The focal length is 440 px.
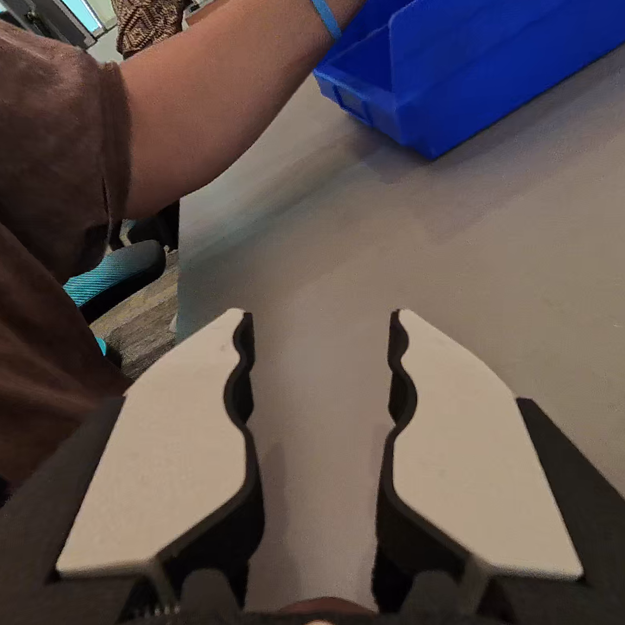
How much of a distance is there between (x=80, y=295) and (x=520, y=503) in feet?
1.512

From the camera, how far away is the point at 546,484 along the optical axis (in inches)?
2.76

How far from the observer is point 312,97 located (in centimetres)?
58.1

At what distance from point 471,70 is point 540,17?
0.052 metres

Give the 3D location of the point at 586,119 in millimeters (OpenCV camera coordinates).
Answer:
(182, -125, 296)

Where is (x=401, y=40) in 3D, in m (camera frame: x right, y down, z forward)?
(0.055, -0.164, 0.282)

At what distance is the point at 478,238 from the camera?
26.5 cm

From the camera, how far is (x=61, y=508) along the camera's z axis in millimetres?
67

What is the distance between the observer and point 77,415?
0.280 m

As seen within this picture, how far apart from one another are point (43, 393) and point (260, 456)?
0.145 metres

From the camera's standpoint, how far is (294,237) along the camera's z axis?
36.5 centimetres

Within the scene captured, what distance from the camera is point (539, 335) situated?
0.658 ft

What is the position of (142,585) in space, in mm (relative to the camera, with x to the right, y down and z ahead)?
(-23, 38, 58)

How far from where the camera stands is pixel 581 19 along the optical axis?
0.311 m

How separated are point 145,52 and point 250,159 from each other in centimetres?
19.2

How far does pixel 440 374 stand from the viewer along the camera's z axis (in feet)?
0.319

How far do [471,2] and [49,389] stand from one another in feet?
1.167
